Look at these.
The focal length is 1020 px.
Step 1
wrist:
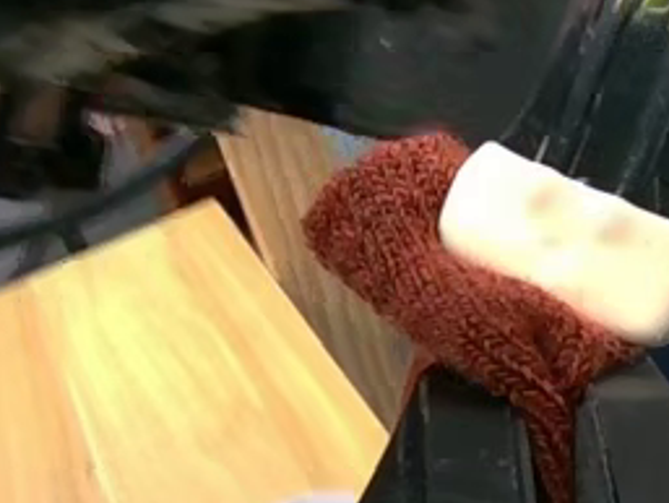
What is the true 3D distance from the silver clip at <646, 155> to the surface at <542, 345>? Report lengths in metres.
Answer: approximately 0.019 m
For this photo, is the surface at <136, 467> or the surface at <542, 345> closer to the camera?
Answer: the surface at <542, 345>
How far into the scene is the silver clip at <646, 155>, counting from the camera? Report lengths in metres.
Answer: approximately 0.082 m
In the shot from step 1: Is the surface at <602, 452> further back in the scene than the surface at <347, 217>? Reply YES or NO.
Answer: NO
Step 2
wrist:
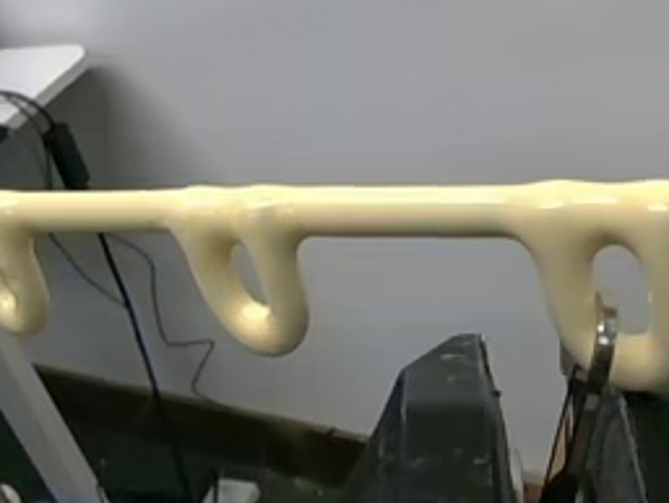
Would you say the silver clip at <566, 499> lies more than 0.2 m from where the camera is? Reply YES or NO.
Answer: NO
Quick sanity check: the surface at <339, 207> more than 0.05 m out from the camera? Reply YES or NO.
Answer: YES
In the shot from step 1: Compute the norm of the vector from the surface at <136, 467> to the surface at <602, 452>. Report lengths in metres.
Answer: approximately 0.346 m
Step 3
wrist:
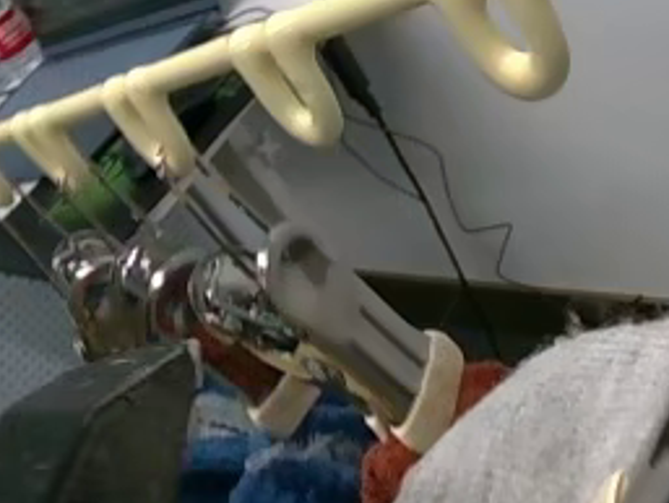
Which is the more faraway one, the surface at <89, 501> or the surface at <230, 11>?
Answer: the surface at <230, 11>
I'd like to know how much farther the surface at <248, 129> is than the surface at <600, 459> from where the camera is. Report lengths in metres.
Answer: approximately 0.917 m
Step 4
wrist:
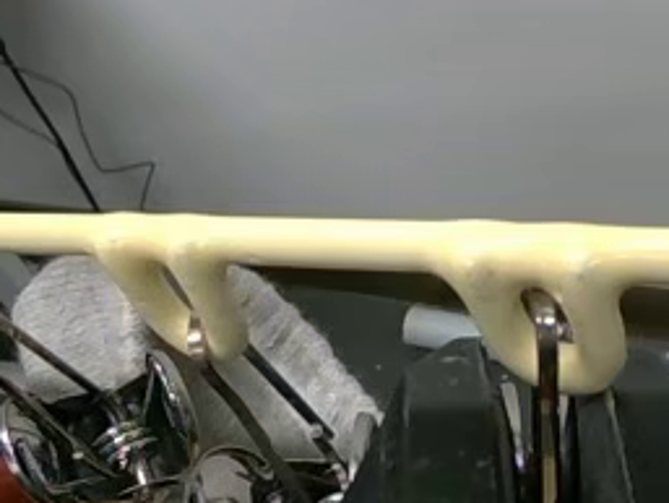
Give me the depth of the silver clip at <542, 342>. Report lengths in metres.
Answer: approximately 0.079 m
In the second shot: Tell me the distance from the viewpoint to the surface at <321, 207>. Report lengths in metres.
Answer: approximately 0.098 m
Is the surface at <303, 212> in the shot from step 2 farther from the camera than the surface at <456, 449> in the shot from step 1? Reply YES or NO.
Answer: YES
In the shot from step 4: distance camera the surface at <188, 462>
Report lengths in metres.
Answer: approximately 0.129 m
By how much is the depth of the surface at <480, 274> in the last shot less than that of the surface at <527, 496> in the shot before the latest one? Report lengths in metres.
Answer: 0.022 m
